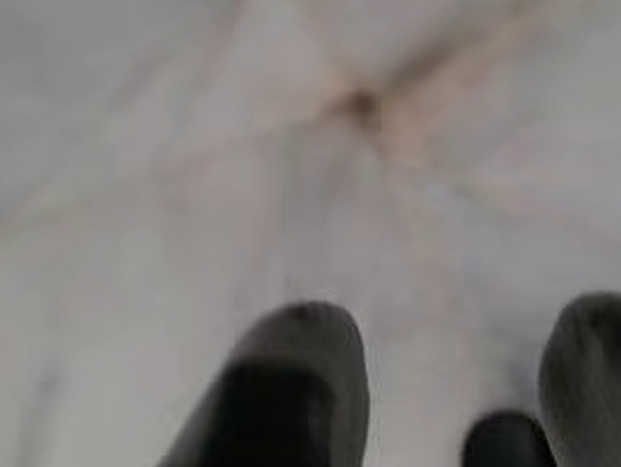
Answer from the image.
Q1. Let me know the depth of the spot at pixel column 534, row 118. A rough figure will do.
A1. approximately 659 mm

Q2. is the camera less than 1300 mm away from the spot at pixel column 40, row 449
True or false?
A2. true

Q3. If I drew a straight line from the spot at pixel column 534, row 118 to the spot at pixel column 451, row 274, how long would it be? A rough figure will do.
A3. approximately 126 mm

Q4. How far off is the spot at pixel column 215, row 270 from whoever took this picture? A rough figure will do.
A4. approximately 704 mm

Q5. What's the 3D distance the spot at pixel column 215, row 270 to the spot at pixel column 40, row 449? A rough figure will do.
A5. approximately 191 mm

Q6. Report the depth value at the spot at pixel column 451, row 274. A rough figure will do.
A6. approximately 661 mm

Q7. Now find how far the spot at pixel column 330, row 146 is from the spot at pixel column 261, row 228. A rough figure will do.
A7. approximately 79 mm

